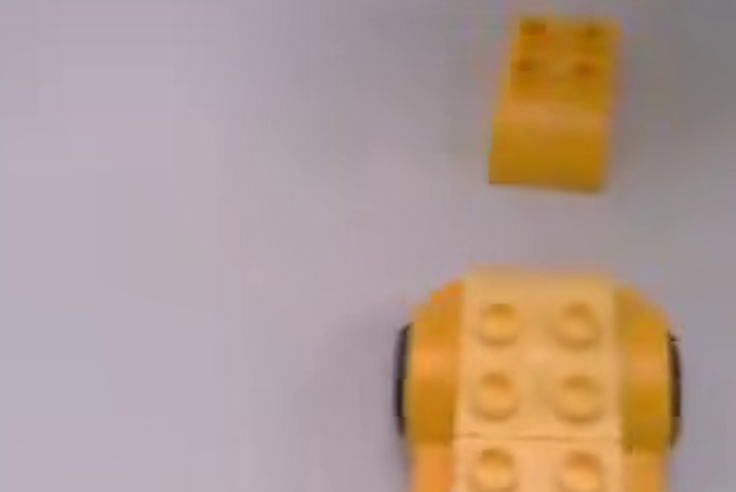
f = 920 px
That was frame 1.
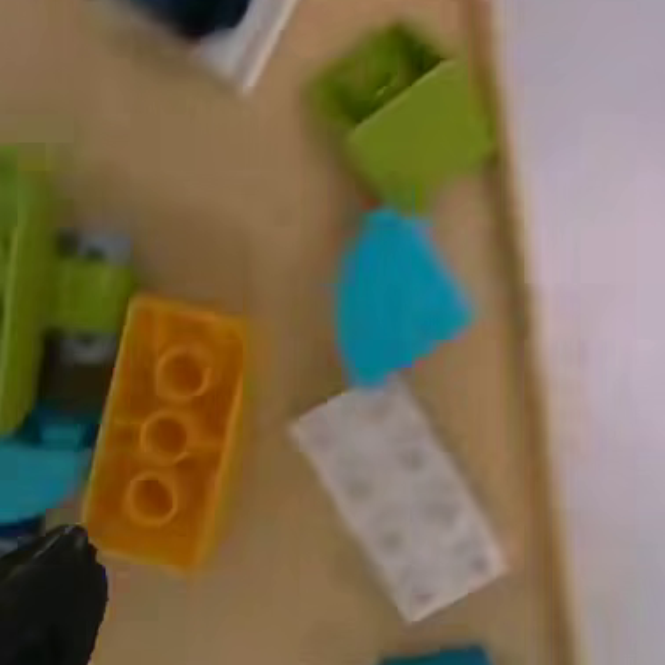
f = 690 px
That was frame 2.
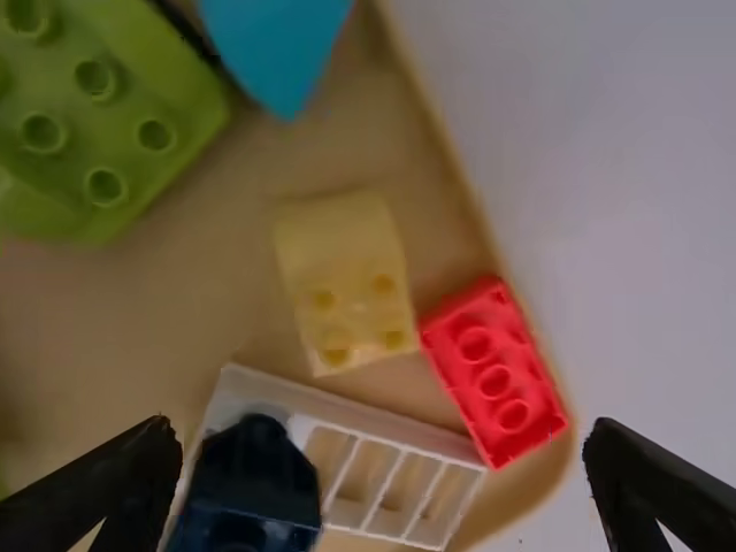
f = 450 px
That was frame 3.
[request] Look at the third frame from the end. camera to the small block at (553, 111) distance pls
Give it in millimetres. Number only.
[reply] 246
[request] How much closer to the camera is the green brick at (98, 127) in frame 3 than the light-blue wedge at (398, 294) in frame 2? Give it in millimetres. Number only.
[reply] 59
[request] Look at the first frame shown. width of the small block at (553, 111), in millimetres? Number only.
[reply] 32
